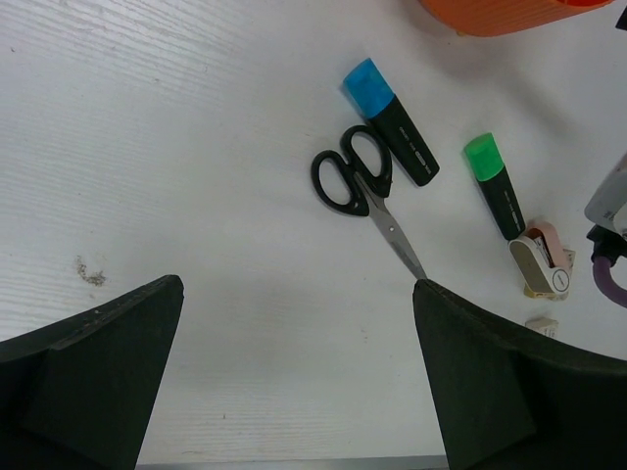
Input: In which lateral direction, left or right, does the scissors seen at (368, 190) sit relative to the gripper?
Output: Right.
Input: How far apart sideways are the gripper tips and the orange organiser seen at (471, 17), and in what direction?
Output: Right by 11.0cm.
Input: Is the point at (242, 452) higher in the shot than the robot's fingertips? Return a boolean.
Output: False.
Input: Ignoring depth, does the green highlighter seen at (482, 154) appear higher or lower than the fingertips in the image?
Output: Higher.
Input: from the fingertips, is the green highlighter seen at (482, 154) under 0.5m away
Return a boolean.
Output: True
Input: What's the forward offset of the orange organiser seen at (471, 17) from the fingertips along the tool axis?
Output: 18.7cm.
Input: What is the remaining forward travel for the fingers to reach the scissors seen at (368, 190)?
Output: 13.6cm.
